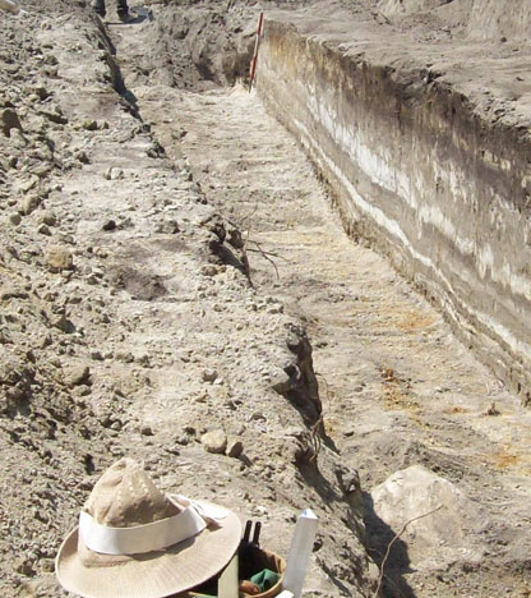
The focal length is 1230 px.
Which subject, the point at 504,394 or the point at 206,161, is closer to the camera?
the point at 504,394

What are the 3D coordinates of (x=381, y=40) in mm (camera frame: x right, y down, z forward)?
(904, -2026, 9532)

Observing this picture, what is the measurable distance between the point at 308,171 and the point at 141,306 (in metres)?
5.34

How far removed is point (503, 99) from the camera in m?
6.38

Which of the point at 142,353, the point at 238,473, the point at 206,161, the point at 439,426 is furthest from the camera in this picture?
the point at 206,161

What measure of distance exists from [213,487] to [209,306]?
1.55 metres

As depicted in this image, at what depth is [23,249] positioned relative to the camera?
5571mm

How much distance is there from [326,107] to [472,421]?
179 inches

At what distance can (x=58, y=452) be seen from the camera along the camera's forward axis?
3870mm

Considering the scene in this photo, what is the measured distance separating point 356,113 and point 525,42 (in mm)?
1377

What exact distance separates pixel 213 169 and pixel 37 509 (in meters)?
7.14

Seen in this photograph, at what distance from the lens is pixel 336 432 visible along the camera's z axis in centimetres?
576

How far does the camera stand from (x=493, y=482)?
209 inches

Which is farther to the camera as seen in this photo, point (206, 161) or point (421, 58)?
point (206, 161)

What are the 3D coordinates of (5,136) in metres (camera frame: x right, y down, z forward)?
(-1.54, -0.97, 7.34)

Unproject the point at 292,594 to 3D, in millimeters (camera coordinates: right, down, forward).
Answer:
(61, 643, 2730)

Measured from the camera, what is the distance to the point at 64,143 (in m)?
7.73

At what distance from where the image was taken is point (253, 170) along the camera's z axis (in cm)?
1046

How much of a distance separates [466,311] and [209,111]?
6.36 m

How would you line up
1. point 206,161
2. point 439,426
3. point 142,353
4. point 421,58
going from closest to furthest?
point 142,353 → point 439,426 → point 421,58 → point 206,161

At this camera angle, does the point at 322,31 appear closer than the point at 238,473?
No

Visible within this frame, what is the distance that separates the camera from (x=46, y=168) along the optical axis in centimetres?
703

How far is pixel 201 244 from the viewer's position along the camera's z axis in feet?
19.5
